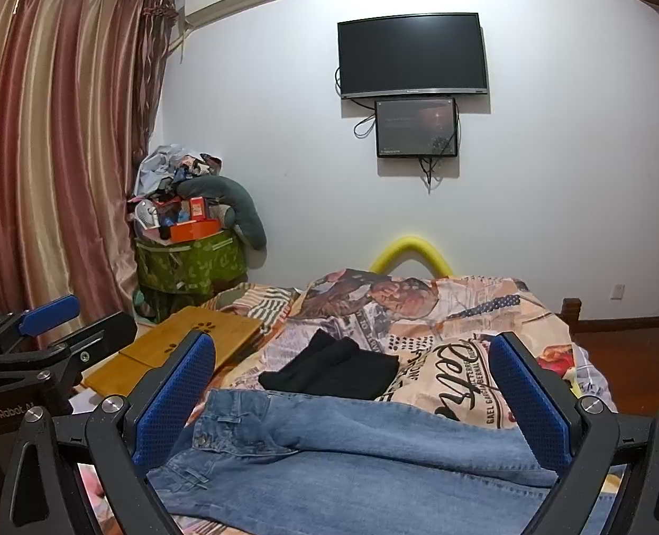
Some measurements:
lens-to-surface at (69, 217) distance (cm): 128
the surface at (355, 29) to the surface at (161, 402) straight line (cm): 174
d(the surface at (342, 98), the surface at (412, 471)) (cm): 163
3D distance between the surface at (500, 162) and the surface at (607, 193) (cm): 64
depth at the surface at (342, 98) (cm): 152
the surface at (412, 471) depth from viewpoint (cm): 35
